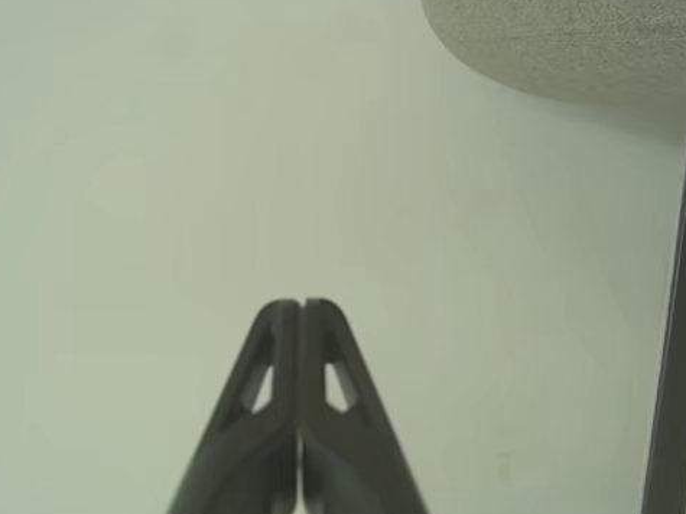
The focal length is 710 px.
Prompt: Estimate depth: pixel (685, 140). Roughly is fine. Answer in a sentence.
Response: Pixel (685, 140) lies at roughly 0.65 metres from the camera.

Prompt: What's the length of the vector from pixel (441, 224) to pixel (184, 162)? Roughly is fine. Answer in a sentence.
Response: The distance from pixel (441, 224) to pixel (184, 162) is 0.23 metres.

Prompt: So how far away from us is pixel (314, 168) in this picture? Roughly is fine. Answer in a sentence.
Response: Looking through the camera, pixel (314, 168) is about 0.59 metres away.

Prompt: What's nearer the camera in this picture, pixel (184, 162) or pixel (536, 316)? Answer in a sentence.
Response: Of pixel (184, 162) and pixel (536, 316), the one in front from the camera's view is pixel (184, 162).

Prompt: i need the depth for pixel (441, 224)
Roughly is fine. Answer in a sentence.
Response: Along the camera's viewing axis, pixel (441, 224) is 0.62 metres out.

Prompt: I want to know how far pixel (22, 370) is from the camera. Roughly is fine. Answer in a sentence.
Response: Pixel (22, 370) lies at roughly 0.59 metres from the camera.

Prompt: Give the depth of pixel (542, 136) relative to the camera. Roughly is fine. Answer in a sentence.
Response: The camera's distance to pixel (542, 136) comes out to 0.62 metres.

